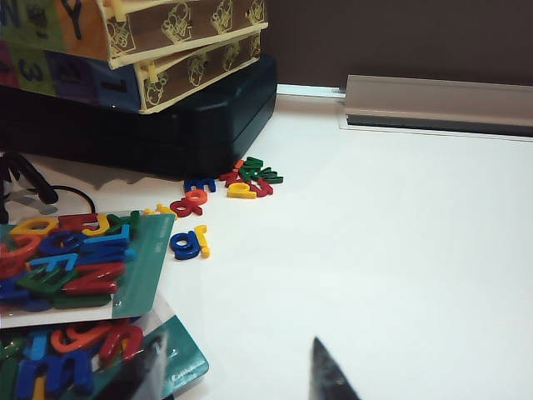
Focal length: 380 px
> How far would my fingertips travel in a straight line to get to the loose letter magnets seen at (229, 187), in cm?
33.0 centimeters
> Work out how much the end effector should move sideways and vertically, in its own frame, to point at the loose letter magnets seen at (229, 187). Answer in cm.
left by 4.3 centimeters / down by 11.1 centimeters
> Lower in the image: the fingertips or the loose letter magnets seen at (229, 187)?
the fingertips
